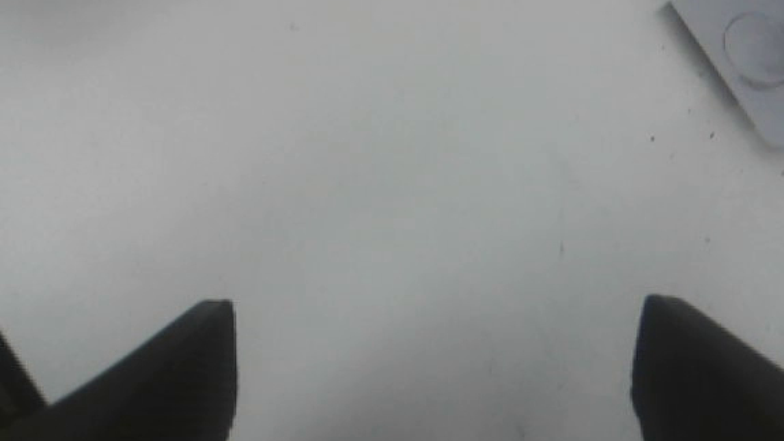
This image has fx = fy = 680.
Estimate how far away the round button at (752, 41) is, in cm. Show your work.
Physical size ≈ 3.5 cm
Endpoints: (734, 17), (783, 82)
Apparent size = √((783 − 734)² + (82 − 17)²) = 81 px
Depth = focal length × physical size / apparent size = 680 × 3.5 / 81 = 29.4 cm
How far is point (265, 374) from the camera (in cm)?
26.8
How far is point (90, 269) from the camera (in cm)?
26.0
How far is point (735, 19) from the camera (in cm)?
30.3
